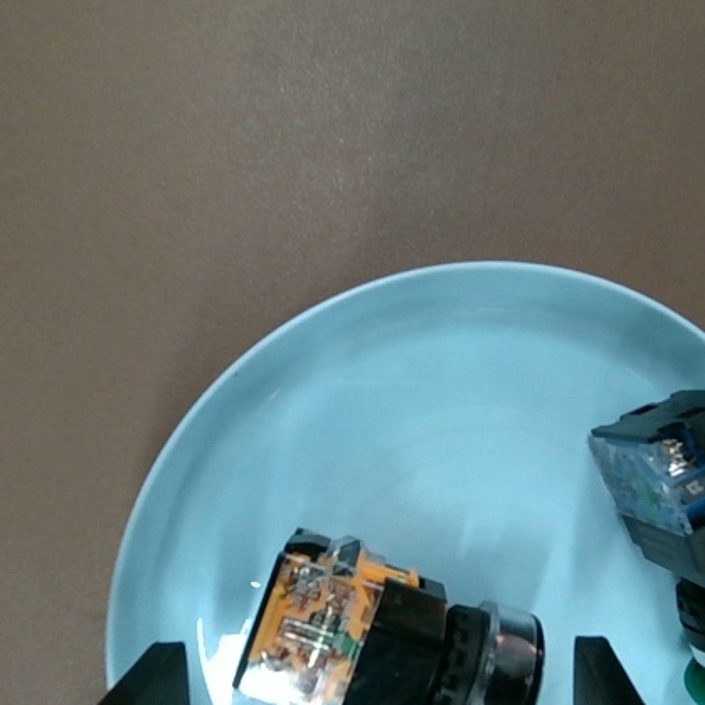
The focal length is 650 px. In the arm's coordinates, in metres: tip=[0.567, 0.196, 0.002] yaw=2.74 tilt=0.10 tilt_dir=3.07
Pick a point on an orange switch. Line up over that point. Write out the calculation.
Orange switch: at (389, 641)
Spot straight below the gripper: (385, 652)
Offset right in the picture ≈ 0.000 m
Offset up in the picture ≈ 0.012 m
Picture right, in the arm's axes = (cos(yaw), sin(yaw)) = (cos(2.74), sin(2.74)) = (-0.920, 0.391)
Picture up, in the arm's axes = (-sin(yaw), cos(yaw)) = (-0.391, -0.920)
Move = offset right · picture right + offset up · picture up = 0.000 · (-0.920, 0.391) + 0.012 · (-0.391, -0.920) = (-0.005, -0.011) m
Goal = tip + move = (0.567, 0.196) + (-0.005, -0.011) = (0.562, 0.185) m
Distance to move = √((-0.005)² + (-0.011)²) = 0.012 m
Lined up before moving (within 0.02 m)? 0.012 < 0.02, so yes
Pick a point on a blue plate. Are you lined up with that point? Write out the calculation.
Blue plate: at (438, 355)
Spot straight below the gripper: (385, 652)
Offset right in the picture ≈ 0.017 m
Offset up in the picture ≈ 0.076 m
Picture right, in the arm's axes = (cos(yaw), sin(yaw)) = (cos(2.74), sin(2.74)) = (-0.920, 0.391)
Picture up, in the arm's axes = (-sin(yaw), cos(yaw)) = (-0.391, -0.920)
Move = offset right · picture right + offset up · picture up = 0.017 · (-0.920, 0.391) + 0.076 · (-0.391, -0.920) = (-0.045, -0.063) m
Goal = tip + move = (0.567, 0.196) + (-0.045, -0.063) = (0.522, 0.133) m
Distance to move = √((-0.045)² + (-0.063)²) = 0.077 m
Lined up (within 0.02 m)? 0.077 ≥ 0.02, so no
